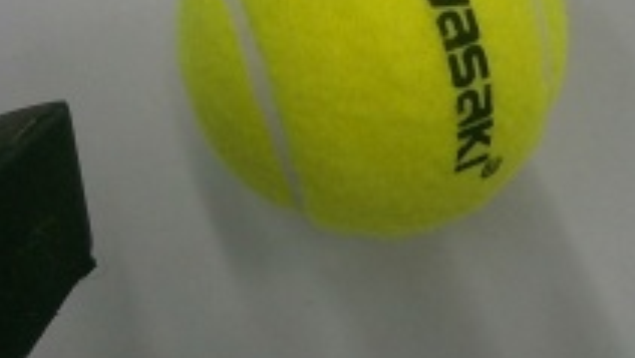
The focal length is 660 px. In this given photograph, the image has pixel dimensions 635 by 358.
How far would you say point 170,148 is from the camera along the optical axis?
0.490ft

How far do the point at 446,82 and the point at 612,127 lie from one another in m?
0.077

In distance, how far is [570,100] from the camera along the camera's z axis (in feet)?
0.479

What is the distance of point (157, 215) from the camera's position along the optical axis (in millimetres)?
147

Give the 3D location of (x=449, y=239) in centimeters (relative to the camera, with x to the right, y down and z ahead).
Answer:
(2.9, 1.3, 14.3)

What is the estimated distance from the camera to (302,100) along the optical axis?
8.9cm

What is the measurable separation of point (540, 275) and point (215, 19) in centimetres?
9.0

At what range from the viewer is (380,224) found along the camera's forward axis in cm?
10.2

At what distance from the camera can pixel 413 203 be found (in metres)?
0.098

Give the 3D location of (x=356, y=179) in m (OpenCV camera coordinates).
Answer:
(0.006, 0.000, 0.094)

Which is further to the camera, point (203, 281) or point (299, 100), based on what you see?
point (203, 281)

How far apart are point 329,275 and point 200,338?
0.030 m

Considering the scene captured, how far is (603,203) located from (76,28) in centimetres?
12.7

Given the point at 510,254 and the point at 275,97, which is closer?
the point at 275,97

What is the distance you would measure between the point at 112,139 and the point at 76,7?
0.111 feet

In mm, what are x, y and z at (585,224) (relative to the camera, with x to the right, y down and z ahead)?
(59, 10, 142)

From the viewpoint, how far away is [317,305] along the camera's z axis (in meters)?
0.143

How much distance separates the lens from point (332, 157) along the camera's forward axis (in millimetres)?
92

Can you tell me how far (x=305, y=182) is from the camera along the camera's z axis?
0.318 ft

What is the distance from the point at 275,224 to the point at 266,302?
0.017 metres

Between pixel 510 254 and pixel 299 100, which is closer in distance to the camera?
pixel 299 100
